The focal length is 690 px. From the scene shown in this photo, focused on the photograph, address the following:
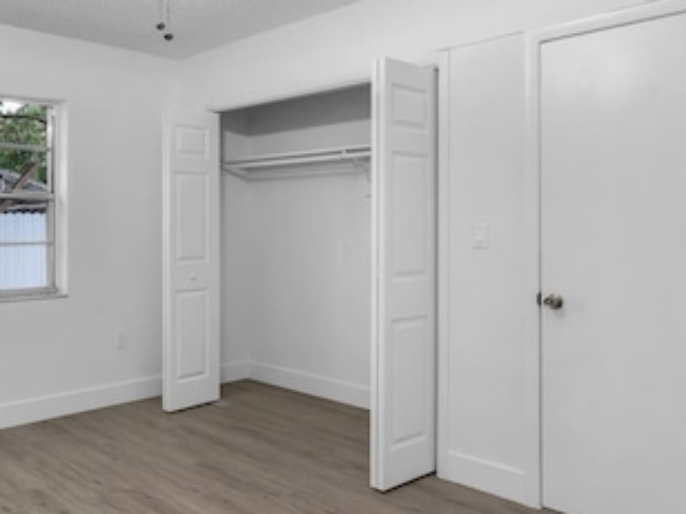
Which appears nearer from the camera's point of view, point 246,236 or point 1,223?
point 1,223

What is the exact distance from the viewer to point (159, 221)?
17.1ft

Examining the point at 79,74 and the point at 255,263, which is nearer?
the point at 79,74

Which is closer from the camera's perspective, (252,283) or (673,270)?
(673,270)

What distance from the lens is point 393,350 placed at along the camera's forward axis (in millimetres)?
3612

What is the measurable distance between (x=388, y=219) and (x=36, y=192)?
2568 mm

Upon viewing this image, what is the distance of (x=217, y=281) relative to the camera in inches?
199

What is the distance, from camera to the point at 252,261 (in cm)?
579

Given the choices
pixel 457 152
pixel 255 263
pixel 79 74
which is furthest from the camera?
pixel 255 263

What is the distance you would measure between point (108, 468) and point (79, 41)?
9.61 feet

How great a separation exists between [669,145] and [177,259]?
10.0 ft

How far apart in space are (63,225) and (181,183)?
2.92 feet

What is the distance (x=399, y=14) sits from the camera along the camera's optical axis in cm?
393

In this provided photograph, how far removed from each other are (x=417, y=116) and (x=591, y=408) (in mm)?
1612

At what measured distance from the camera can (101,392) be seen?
483 cm

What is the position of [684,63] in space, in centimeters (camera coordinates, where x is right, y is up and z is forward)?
(136, 80, 301)

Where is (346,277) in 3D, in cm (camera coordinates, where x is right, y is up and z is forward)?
(-1, -14, 518)

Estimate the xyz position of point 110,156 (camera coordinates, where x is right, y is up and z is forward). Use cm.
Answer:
(-174, 75, 485)

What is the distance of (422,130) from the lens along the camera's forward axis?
3.72 metres

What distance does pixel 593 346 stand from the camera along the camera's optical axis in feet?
10.9

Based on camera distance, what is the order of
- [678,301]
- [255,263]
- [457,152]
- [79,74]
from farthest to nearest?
1. [255,263]
2. [79,74]
3. [457,152]
4. [678,301]

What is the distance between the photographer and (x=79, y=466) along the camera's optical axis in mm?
3668

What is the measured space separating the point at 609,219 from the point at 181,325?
286 centimetres
